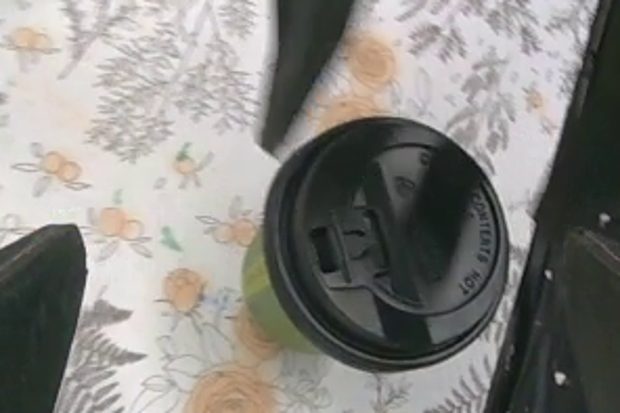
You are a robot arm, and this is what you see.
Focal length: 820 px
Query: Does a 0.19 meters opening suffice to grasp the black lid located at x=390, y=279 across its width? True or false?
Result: true
